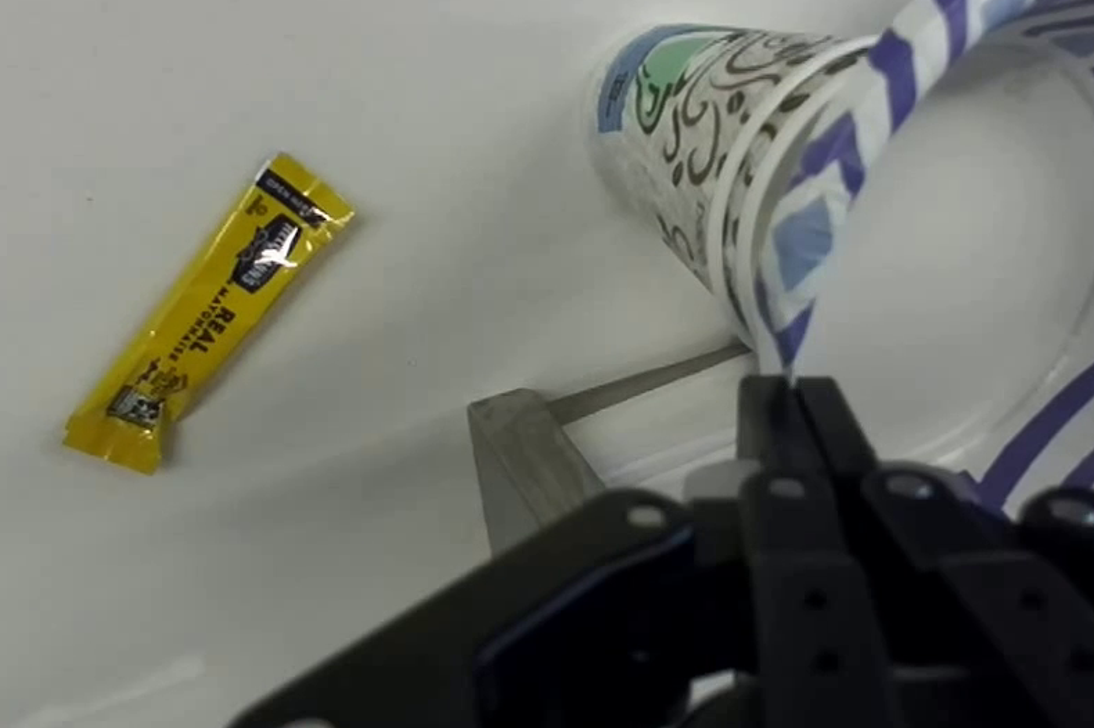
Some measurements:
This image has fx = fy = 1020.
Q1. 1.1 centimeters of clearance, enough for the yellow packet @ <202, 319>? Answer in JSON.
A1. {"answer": false}

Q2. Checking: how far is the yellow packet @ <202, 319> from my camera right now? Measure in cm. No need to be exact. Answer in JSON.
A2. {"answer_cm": 31}

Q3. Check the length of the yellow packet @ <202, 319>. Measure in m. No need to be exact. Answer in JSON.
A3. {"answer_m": 0.11}

